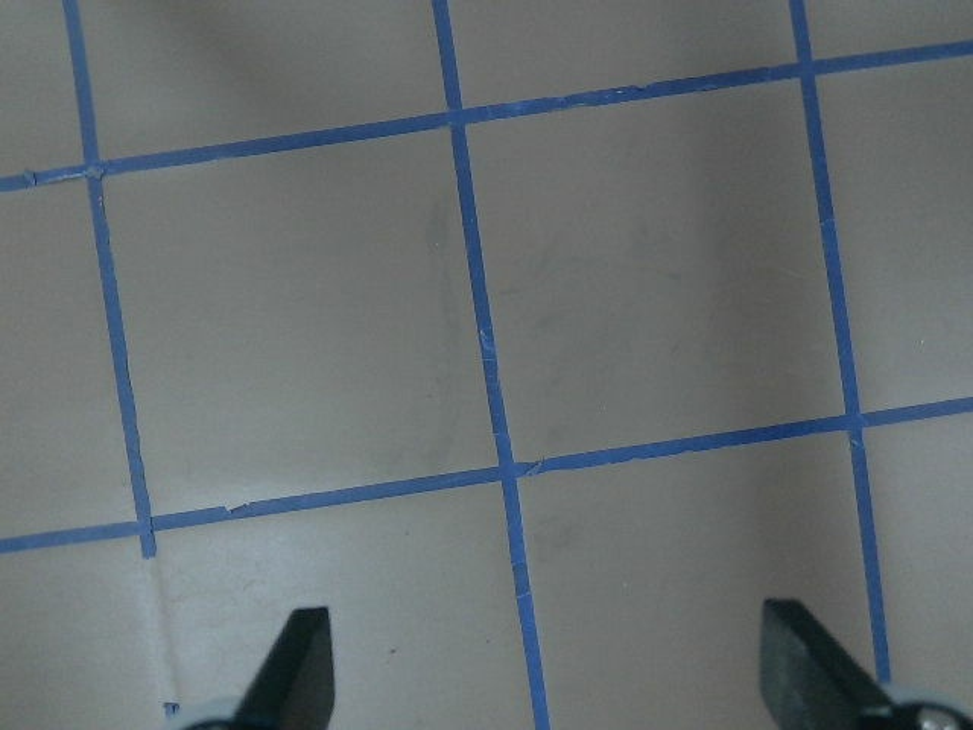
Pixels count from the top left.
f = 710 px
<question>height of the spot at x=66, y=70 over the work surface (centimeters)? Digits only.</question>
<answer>0.0</answer>
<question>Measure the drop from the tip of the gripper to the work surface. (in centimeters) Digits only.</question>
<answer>31.6</answer>
